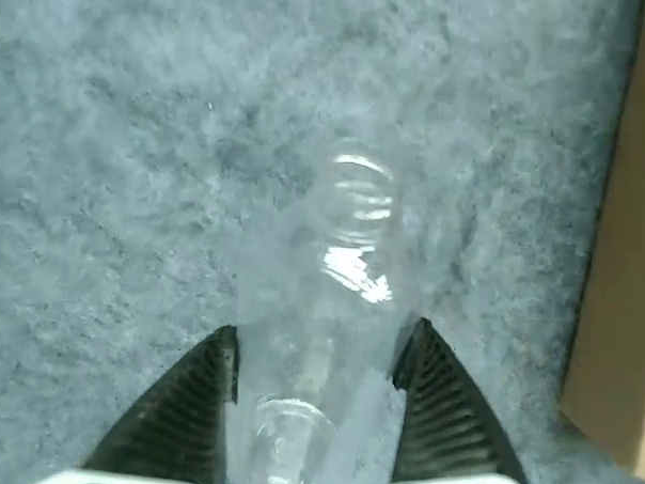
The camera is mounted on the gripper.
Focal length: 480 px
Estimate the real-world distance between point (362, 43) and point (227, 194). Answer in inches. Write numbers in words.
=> three inches
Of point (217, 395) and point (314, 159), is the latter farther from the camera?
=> yes
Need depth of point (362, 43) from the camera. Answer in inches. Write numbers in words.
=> six inches
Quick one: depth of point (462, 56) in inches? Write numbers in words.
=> six inches
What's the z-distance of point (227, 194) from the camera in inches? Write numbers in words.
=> six inches
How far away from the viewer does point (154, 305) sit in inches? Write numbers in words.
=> seven inches
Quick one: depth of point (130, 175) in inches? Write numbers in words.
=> six inches
